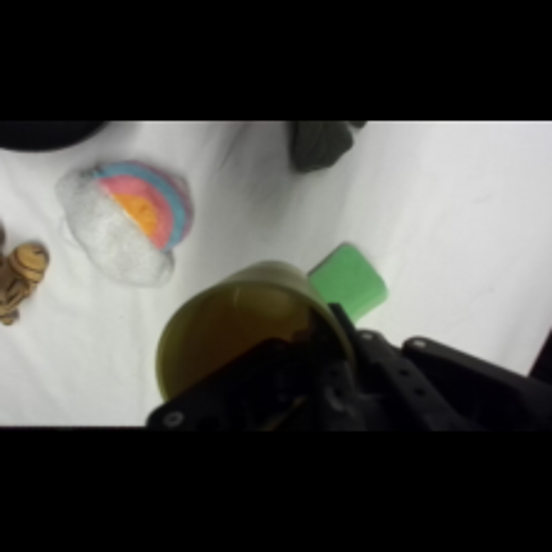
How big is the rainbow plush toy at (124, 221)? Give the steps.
True size ~ 11.0 cm
Edge pixels: (124, 161), (124, 282)
Apparent size = 282 - 161 = 121 px
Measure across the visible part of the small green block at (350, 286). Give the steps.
True size ~ 8.0 cm
Edge pixels: (327, 257), (369, 309)
Apparent size = sqrt((369 - 327)**2 + (309 - 257)**2) = 67 px
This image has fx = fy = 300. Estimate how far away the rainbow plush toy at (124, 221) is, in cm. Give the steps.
Depth = focal length * true size / apparent size = 300 * 11.0 / 121 = 27.3 cm
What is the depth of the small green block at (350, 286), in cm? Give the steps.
Depth = focal length * true size / apparent size = 300 * 8.0 / 67 = 35.8 cm
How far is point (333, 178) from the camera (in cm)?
34.2
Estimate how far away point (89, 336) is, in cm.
35.7
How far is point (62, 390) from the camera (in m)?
0.38
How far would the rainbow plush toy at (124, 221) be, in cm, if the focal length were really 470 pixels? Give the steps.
Depth = focal length * true size / apparent size = 470 * 11.0 / 121 = 42.7 cm
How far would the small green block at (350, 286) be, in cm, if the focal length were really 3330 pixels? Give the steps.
Depth = focal length * true size / apparent size = 3330 * 8.0 / 67 = 397.6 cm
